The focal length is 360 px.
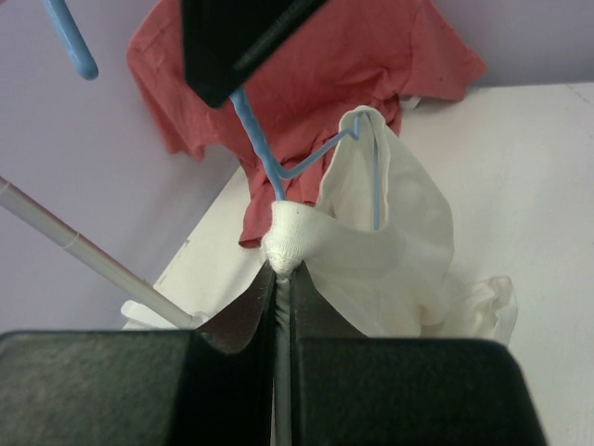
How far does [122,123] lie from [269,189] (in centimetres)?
28.1

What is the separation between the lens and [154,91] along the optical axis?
0.612m

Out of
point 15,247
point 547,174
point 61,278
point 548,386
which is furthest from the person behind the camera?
point 61,278

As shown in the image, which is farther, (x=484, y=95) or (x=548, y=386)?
(x=484, y=95)

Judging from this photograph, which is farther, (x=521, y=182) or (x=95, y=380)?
(x=521, y=182)

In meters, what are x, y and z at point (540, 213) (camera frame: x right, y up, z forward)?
(0.306, 0.016, 0.461)

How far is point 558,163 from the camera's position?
0.493 metres

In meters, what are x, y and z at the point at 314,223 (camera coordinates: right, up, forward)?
(0.004, 0.001, 0.135)

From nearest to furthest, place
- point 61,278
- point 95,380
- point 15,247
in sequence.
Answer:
point 95,380, point 15,247, point 61,278

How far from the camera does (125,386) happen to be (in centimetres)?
3.5

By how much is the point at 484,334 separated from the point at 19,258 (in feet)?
2.141

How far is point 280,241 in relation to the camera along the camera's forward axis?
128 mm

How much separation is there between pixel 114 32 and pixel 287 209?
0.641 m

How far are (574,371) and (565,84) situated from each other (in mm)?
458

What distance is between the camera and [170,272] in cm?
69.6

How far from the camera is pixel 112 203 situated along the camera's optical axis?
2.090ft

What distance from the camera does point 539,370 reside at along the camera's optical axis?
361mm

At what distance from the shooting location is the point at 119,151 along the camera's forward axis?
63.2cm

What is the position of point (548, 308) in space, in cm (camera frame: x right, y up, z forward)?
(26.9, -9.1, 39.2)

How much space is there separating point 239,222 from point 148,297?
0.853ft

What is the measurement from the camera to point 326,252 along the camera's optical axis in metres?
0.149

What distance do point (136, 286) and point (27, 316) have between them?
0.826ft
